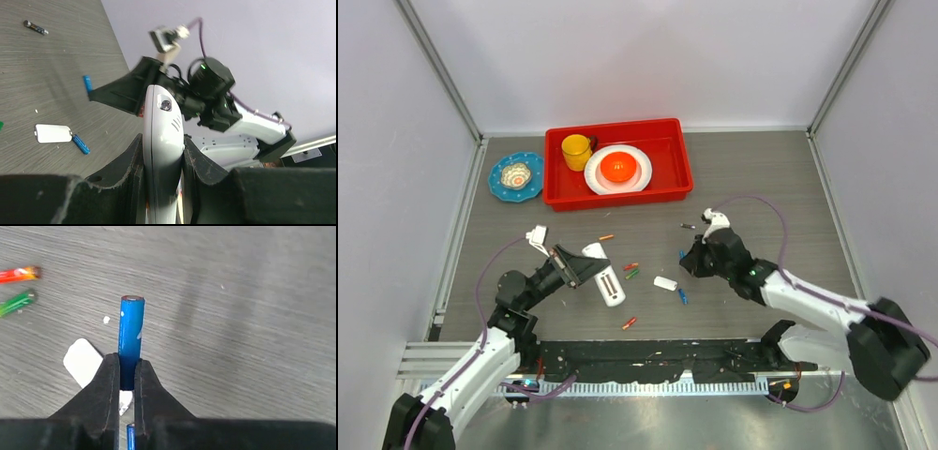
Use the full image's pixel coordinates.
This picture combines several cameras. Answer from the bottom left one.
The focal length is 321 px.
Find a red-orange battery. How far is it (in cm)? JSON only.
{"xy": [17, 274], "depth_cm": 24.5}
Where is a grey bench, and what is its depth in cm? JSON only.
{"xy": [264, 253], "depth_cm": 18.0}
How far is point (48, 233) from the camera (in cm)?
24.4
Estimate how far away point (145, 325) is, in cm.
21.1
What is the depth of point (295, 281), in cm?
17.4
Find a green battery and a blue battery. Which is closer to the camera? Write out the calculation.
Green battery: pixel (12, 304), depth ≈ 24.8 cm
Blue battery: pixel (132, 322), depth ≈ 13.7 cm
Comparison: 13.7 < 24.8
Closer: blue battery
